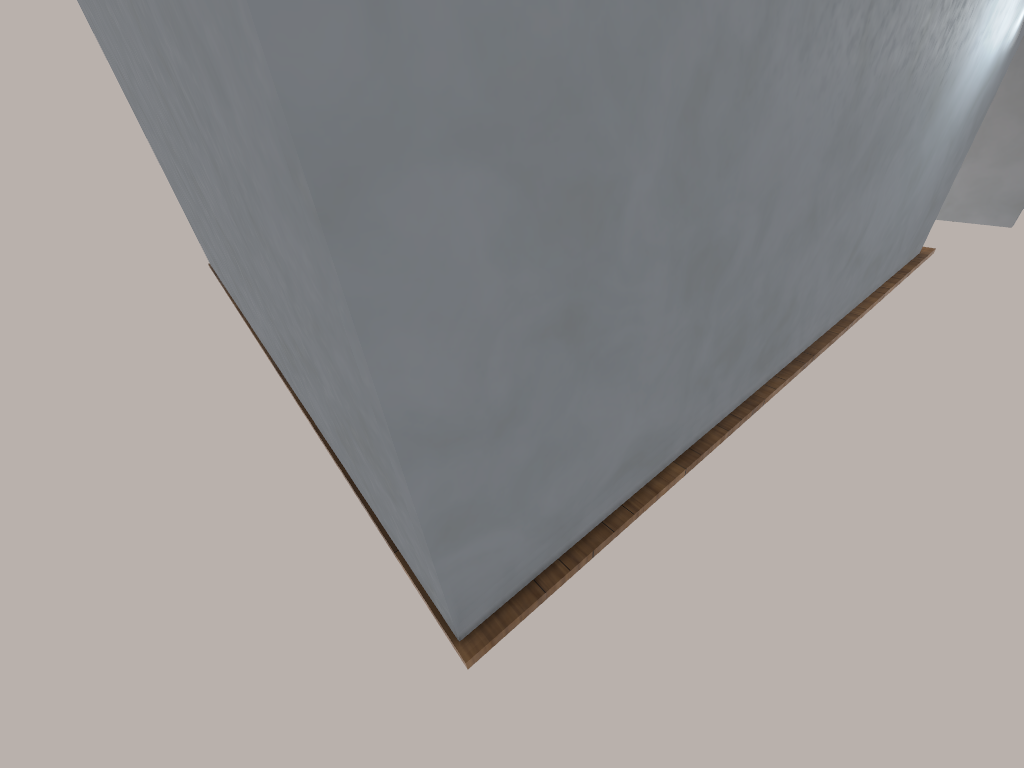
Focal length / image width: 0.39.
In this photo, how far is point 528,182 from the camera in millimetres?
850

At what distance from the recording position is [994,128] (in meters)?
4.069

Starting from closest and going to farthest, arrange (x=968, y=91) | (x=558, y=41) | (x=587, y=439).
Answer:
(x=558, y=41)
(x=587, y=439)
(x=968, y=91)

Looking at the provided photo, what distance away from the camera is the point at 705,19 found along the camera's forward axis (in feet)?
3.199

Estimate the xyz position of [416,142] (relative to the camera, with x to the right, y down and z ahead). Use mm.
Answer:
(-157, -396, 682)

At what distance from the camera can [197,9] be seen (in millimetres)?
687

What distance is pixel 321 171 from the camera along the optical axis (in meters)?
0.614

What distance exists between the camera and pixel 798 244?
1.911 metres

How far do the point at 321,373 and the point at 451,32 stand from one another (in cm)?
101.7

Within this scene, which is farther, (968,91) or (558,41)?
(968,91)

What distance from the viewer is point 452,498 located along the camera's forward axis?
1.103m

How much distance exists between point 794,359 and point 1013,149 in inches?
156.34

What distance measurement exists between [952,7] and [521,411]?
281.4 cm

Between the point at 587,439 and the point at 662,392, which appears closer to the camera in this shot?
the point at 587,439

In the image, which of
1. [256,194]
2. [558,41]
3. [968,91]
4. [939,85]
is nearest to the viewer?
[558,41]

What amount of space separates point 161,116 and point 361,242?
2279 mm

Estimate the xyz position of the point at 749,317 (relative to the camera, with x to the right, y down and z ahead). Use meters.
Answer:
(1.084, -0.304, 1.897)

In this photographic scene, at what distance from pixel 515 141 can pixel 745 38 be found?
2.656 ft

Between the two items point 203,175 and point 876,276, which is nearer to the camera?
point 203,175

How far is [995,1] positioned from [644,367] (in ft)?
10.144

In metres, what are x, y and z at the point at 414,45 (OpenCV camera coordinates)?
(-0.146, -0.508, 0.624)

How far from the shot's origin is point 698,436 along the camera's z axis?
2117 mm

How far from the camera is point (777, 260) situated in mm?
1833
